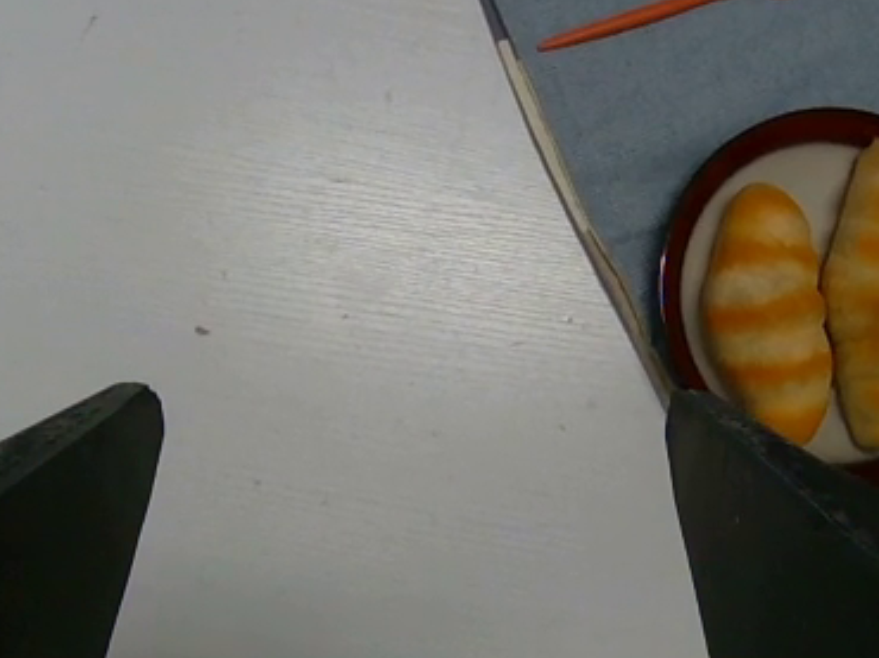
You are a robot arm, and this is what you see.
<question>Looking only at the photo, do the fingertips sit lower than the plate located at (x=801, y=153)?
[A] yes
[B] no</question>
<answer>[A]</answer>
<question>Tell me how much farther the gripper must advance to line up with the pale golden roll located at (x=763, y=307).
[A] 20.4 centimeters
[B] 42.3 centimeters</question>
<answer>[A]</answer>
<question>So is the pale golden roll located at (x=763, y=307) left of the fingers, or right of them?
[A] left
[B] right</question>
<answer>[B]</answer>
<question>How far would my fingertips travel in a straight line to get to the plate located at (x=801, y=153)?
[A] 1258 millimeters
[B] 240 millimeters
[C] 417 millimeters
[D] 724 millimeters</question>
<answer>[C]</answer>
